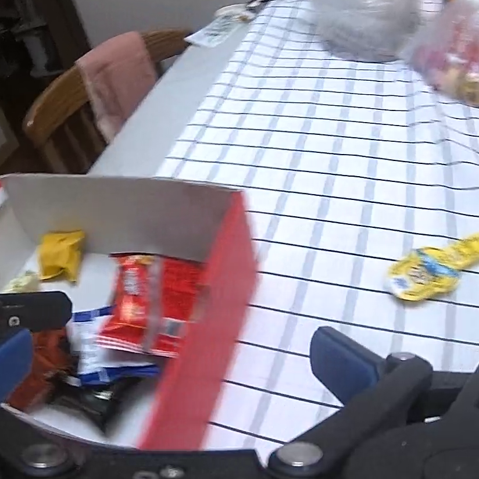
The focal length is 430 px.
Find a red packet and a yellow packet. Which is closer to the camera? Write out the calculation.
Red packet: pixel (147, 305), depth ≈ 33.9 cm
Yellow packet: pixel (61, 253), depth ≈ 45.2 cm
Comparison: 33.9 < 45.2
Closer to the camera: red packet
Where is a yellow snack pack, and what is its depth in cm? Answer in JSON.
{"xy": [439, 267], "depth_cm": 34.2}
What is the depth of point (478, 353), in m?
0.28
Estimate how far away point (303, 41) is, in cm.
74.0
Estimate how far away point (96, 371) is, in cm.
32.5
